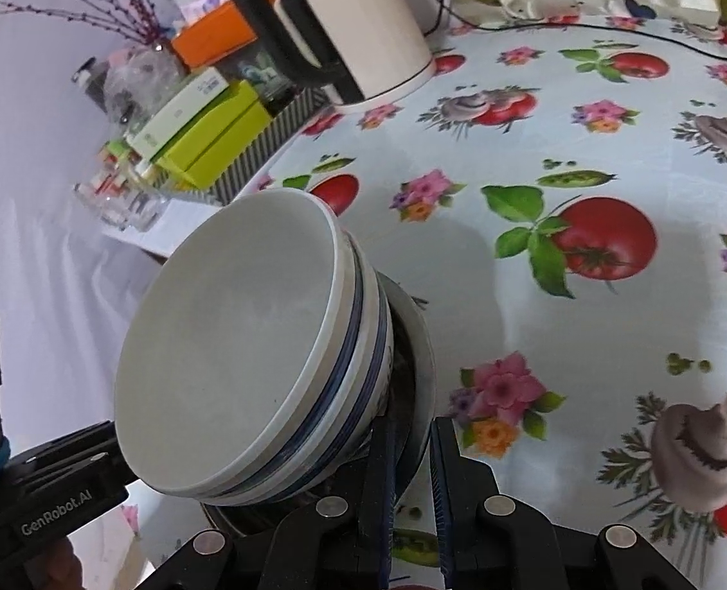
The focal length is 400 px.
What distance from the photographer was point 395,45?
1.265 ft

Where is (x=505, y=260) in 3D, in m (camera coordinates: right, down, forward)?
(0.087, -0.022, 0.233)

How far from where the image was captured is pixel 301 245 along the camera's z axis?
0.464ft

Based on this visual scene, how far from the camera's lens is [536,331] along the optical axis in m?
0.198

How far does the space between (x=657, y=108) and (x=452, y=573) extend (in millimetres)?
361

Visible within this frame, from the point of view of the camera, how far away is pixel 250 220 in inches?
5.95

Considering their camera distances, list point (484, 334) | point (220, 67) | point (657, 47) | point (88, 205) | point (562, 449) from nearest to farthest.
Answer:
point (562, 449)
point (484, 334)
point (657, 47)
point (220, 67)
point (88, 205)

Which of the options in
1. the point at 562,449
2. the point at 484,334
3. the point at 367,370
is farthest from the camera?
the point at 484,334

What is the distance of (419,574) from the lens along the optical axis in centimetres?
15.8

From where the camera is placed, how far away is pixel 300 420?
93 mm

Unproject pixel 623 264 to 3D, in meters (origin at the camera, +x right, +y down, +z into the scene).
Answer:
(0.147, -0.020, 0.191)

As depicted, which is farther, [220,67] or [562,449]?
[220,67]

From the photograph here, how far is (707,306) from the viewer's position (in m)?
0.151

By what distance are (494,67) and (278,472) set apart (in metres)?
0.454

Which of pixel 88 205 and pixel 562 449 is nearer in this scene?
pixel 562 449

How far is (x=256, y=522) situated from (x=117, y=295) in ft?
3.645

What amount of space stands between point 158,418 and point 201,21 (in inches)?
24.32

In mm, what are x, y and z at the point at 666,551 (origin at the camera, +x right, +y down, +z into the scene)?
(129, 111, 106)

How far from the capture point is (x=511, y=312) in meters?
0.213

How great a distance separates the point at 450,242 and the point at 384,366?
166 millimetres

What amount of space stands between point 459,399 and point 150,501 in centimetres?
28.7

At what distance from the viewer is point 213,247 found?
0.161 meters
